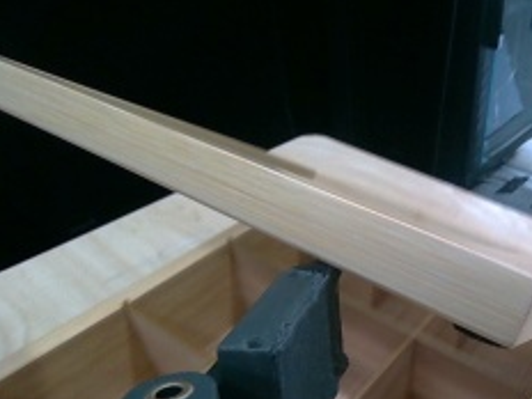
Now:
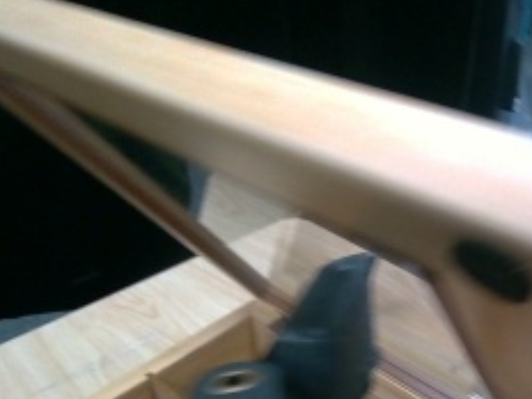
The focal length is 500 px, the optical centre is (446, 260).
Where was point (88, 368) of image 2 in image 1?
[148, 260]
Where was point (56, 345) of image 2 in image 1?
[112, 244]
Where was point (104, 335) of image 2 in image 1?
[154, 236]
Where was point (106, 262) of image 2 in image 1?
[103, 209]
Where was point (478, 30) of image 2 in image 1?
out of view
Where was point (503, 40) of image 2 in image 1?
out of view
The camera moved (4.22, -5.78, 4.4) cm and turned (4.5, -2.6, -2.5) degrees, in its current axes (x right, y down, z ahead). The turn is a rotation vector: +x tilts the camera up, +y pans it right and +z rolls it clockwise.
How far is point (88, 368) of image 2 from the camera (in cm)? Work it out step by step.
Match in image 1: (148, 260)
Lens distortion: small
Corrected for the turn = (148, 260) rotated by (-4.5, 2.6, 2.5) degrees = (177, 287)
Shift in x = 177 - 88 = 89 px
Pixels from centre = 177 - 446 = -269 px
Depth = (focal length × move right - pixels from centre × move ahead) / shift = (500 × 4.22 - (-269) × 4.4) / 89 = (2110 - (-1183.6)) / 89 = 3293.6 / 89 = 37.0 cm
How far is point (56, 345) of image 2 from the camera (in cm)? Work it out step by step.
Match in image 1: (112, 244)
Lens distortion: small
Corrected for the turn = (112, 244) rotated by (-4.5, 2.6, 2.5) degrees = (144, 270)
Shift in x = 144 - 56 = 88 px
Pixels from centre = 144 - 446 = -302 px
Depth = (focal length × move right - pixels from centre × move ahead) / shift = (500 × 4.22 - (-302) × 4.4) / 88 = (2110 - (-1328.8)) / 88 = 3438.8 / 88 = 39.1 cm
